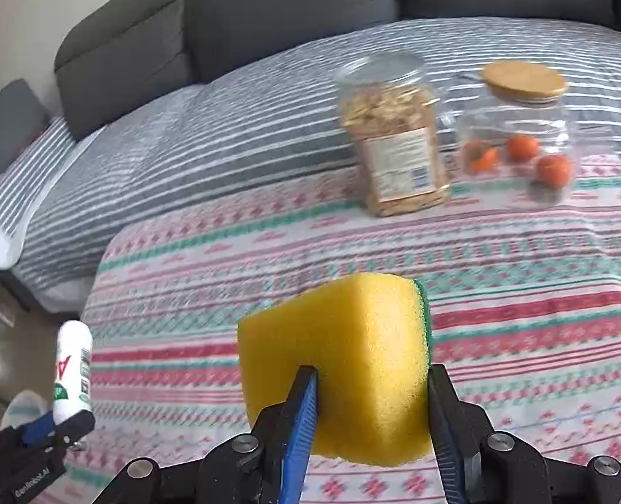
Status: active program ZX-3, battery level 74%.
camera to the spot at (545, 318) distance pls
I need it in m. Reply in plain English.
That's 0.231 meters.
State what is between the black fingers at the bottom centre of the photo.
A yellow sponge with a green side
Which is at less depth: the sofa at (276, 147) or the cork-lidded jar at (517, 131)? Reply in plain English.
That's the cork-lidded jar.
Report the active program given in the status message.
ZX-3
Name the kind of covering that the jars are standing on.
A patterned, striped tablecloth
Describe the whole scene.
Black gripper fingers hold a yellow and green item over a surface covered in a red, green and white patterned cloth. Two clear jars stand towards the back, one filled with pale brown food and the other with a wooden lid and a few orange items inside. Behind them is a dark grey sofa with a striped cover, and a white tube is at the left beside another black gripper.
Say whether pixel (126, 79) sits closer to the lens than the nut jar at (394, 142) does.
No.
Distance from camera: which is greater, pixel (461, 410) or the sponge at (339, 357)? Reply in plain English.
The sponge at (339, 357) is the farther one.
